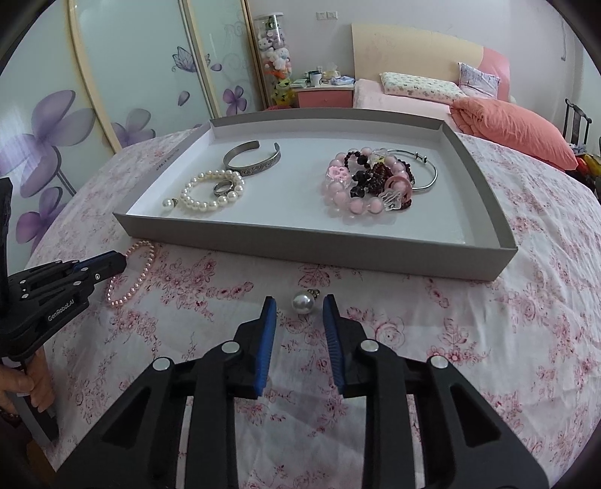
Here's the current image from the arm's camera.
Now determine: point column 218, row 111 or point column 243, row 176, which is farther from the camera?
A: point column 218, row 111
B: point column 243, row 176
A
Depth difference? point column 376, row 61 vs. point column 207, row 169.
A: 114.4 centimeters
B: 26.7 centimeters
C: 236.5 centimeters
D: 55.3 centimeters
A
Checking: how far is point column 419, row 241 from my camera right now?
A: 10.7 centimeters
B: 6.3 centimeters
A
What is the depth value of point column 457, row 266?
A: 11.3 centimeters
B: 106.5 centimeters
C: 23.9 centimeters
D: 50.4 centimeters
A
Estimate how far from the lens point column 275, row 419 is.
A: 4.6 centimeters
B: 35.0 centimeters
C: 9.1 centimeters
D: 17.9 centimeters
C
